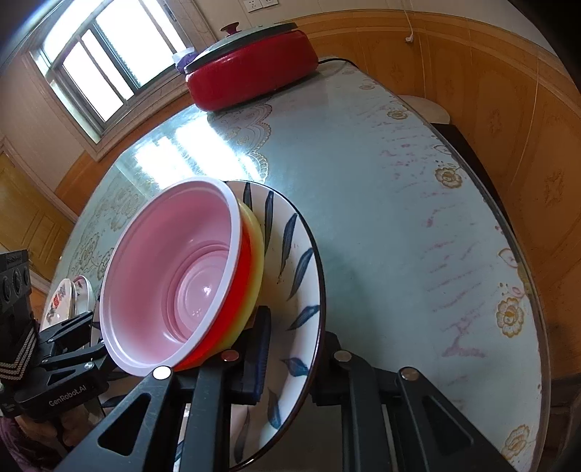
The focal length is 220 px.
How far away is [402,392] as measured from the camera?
0.185 ft

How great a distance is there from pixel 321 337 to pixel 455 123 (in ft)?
4.551

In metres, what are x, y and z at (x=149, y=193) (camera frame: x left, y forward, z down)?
(0.239, 0.327, -0.104)

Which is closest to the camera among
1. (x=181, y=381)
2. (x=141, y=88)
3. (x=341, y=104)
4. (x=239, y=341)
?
(x=181, y=381)

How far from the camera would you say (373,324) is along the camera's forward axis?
12.0 cm

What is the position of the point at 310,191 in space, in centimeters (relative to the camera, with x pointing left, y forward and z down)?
(-2.2, 19.1, -5.4)

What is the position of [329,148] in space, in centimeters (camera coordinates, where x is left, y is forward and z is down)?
(-4.6, 21.7, -11.2)

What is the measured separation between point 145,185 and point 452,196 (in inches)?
18.47

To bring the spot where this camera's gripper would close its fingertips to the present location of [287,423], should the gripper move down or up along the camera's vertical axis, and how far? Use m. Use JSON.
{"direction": "down", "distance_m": 0.025}

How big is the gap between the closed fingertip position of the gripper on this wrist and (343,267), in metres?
0.049

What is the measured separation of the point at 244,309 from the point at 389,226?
0.118 m

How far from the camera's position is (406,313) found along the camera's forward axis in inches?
4.54

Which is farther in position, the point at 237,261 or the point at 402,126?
the point at 402,126

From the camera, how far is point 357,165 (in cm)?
19.0

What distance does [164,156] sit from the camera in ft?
1.317

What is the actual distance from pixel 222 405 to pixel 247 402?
13 mm

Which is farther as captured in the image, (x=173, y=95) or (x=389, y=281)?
(x=173, y=95)

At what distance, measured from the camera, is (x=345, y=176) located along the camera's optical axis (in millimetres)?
187

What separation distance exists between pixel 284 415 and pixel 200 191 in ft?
0.420

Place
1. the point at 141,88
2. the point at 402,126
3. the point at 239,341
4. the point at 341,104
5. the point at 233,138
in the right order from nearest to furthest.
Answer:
the point at 239,341 < the point at 402,126 < the point at 341,104 < the point at 233,138 < the point at 141,88

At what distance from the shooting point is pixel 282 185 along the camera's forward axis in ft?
0.683

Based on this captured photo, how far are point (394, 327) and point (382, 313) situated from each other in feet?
0.040

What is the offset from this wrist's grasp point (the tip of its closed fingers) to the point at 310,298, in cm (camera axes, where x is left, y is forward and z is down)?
(-0.9, -4.0, -1.8)

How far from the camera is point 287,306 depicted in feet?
0.320

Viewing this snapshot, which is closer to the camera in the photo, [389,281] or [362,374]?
[362,374]

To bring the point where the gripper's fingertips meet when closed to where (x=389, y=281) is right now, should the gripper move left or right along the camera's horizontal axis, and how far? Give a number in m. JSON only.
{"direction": "right", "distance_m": 0.064}

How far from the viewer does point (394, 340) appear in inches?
4.34
